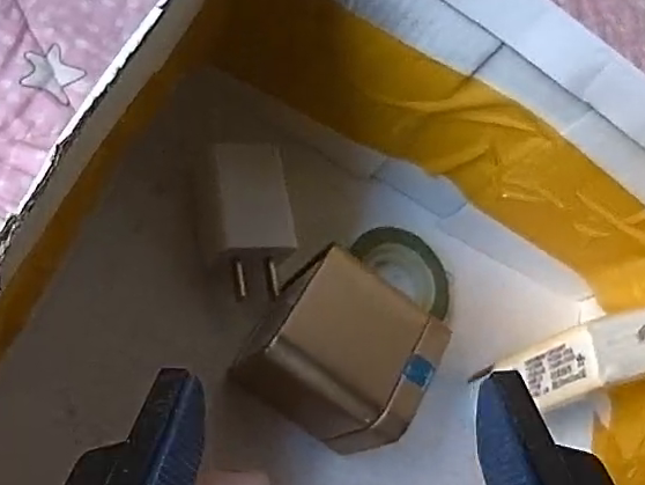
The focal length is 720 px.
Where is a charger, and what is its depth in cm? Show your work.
Position in the image: (243, 205)
Edge pixels: (197, 225), (293, 215)
Size in the image = sqrt((293 - 197)**2 + (225 - 215)**2) = 97 px
Real size ~ 3.4 cm
Distance from the camera = focal length * real size / size in the image = 720 * 3.4 / 97 = 25.2 cm
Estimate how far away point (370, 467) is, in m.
0.25
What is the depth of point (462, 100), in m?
0.25
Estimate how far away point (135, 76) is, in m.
0.16
